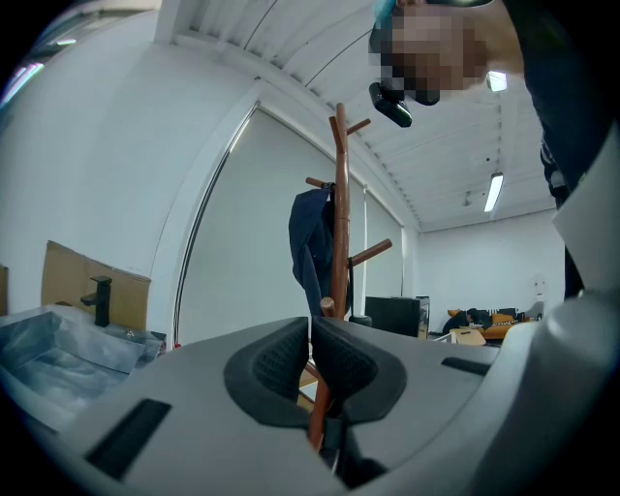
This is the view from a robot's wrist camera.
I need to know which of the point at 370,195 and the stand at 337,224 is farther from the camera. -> The point at 370,195
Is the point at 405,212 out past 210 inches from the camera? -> No
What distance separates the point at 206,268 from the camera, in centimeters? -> 79 centimeters
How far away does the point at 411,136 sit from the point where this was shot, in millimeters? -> 1477 millimeters
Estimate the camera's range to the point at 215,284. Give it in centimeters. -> 81 centimeters
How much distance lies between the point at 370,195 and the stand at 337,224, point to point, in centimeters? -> 237 centimeters
